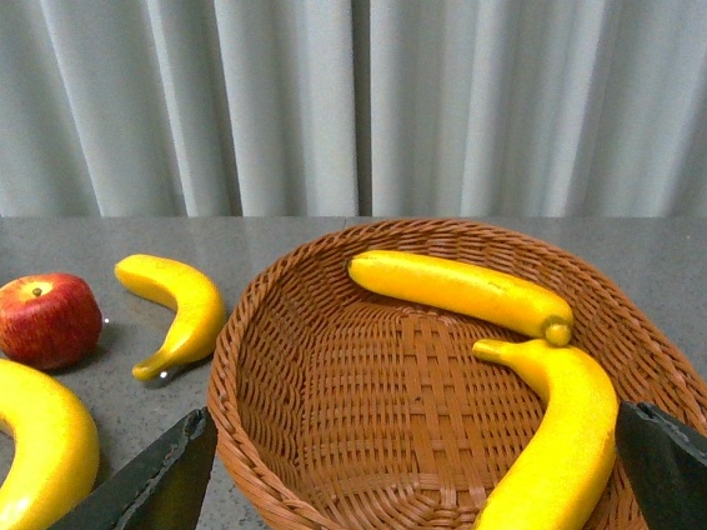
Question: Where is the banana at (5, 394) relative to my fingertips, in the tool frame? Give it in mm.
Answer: 224 millimeters left / 126 millimeters down / 155 millimeters forward

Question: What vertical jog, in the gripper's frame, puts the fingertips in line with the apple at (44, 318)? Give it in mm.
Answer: 111 millimeters down

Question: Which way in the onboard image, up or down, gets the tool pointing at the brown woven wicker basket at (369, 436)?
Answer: down

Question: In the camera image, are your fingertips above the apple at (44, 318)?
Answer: no

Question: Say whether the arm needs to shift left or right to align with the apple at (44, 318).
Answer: left

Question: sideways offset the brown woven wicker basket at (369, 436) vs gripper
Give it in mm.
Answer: 3 millimeters left

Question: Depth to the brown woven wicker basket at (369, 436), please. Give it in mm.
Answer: approximately 296 millimeters

